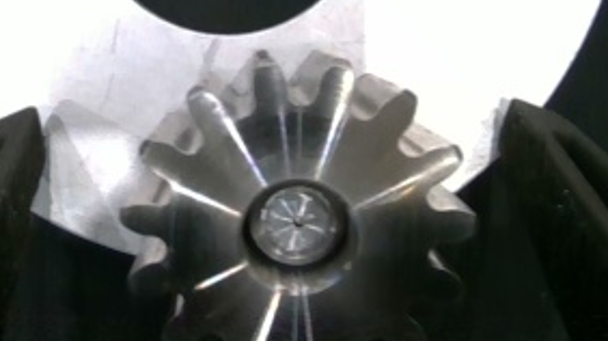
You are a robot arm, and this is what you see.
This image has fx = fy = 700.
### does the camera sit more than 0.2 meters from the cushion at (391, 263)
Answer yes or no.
not in view

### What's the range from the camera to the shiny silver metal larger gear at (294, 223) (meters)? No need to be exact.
0.10

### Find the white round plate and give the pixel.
(520, 9)

